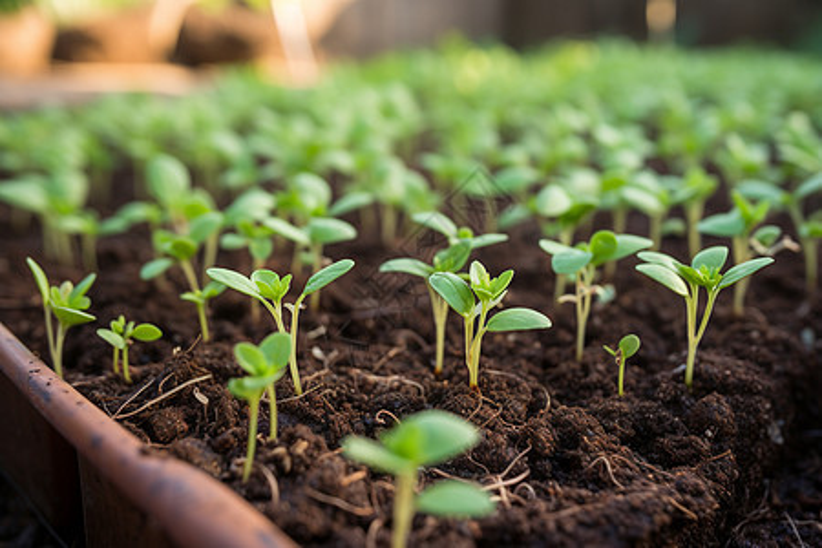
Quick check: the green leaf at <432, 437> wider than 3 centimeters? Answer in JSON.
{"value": false}

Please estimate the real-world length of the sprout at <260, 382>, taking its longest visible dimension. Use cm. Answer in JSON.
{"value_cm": 4.7}

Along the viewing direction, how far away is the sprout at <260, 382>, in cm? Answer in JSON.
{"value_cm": 34.6}

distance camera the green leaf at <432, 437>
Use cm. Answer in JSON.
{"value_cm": 30.6}

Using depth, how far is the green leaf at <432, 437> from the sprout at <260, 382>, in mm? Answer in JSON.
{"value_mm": 66}

